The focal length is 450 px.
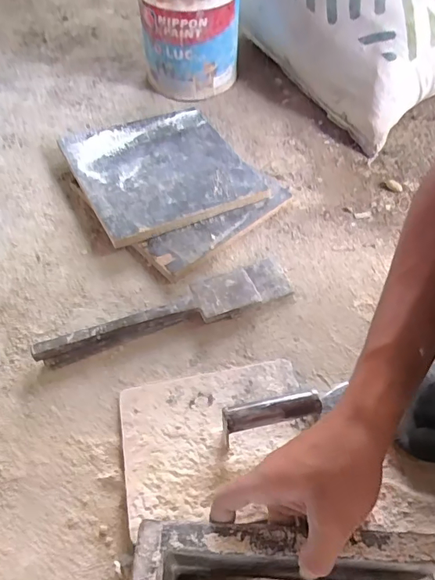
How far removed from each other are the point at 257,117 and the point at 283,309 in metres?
0.409

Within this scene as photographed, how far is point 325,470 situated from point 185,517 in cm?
19.4

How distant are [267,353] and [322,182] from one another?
0.337 m

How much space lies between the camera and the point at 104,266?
0.608 meters

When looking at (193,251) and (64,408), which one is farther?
(193,251)

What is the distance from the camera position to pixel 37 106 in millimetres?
783

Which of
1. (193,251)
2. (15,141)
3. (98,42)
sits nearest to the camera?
(193,251)

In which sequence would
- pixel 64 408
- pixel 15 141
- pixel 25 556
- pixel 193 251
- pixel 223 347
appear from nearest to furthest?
pixel 25 556, pixel 64 408, pixel 223 347, pixel 193 251, pixel 15 141

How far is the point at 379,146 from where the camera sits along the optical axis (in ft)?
2.524

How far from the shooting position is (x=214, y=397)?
0.510 m

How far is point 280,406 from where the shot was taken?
17.40 inches

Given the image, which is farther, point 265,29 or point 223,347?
point 265,29

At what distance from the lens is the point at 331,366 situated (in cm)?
54.4

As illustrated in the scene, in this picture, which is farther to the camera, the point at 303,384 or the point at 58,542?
the point at 303,384

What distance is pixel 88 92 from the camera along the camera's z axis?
2.696 ft

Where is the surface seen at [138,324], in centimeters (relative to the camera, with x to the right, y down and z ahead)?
(-9.5, 4.2, 54.1)

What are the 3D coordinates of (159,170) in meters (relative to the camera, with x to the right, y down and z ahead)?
(-0.087, -0.182, 0.679)

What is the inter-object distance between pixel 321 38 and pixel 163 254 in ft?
1.558

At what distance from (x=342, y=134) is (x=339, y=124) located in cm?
1.8

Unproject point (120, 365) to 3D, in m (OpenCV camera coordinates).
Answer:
(-0.115, 0.089, 0.530)

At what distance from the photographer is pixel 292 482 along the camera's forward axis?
0.299m

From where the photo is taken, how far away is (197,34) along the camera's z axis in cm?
75.4

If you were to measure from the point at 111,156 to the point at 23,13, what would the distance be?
54.6 cm
